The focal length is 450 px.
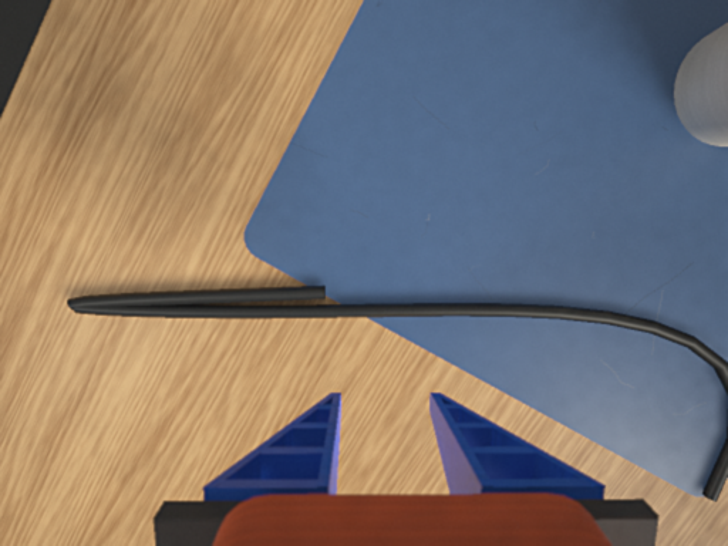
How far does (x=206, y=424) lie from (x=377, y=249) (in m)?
0.13

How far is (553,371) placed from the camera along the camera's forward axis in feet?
0.76

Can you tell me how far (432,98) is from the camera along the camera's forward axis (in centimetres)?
21.0

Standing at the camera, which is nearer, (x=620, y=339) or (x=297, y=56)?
(x=297, y=56)

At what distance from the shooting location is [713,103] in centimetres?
18.6

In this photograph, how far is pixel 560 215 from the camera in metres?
0.22

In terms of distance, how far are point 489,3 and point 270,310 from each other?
0.17 m

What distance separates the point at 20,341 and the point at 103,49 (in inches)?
5.91

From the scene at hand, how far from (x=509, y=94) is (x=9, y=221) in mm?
248

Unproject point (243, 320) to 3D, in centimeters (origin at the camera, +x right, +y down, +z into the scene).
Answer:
(-6.1, 2.4, 22.7)

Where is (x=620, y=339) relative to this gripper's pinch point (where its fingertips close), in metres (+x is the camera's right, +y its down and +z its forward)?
(0.123, -0.012, 0.069)

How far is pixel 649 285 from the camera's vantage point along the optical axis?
0.22 metres

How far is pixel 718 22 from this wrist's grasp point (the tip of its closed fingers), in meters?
0.23

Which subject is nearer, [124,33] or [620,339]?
[124,33]

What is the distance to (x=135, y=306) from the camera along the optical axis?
0.22 m

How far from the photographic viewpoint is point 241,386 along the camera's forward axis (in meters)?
0.23

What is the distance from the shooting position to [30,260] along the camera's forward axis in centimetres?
22.2

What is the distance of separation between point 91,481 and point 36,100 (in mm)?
195

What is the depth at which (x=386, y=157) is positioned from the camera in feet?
0.70

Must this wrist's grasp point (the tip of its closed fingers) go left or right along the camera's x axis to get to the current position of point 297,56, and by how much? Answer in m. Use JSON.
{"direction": "left", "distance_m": 0.038}

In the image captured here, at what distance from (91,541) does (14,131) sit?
0.713 feet

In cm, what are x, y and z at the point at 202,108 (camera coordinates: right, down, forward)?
(-7.6, -7.7, 21.1)

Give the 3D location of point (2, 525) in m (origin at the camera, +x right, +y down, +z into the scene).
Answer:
(-0.197, 0.138, 0.245)
